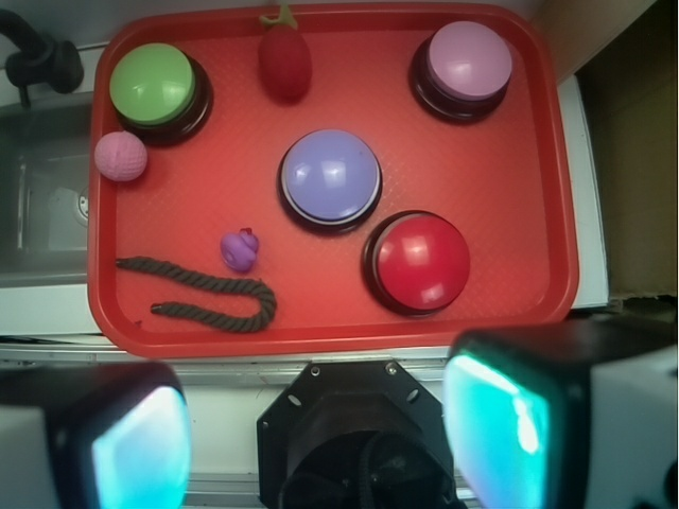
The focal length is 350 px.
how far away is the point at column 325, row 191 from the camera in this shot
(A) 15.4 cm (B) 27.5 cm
(B)
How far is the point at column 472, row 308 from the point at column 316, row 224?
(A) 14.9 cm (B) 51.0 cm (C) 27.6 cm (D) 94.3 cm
(A)
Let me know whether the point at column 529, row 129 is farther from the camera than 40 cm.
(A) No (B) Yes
(A)
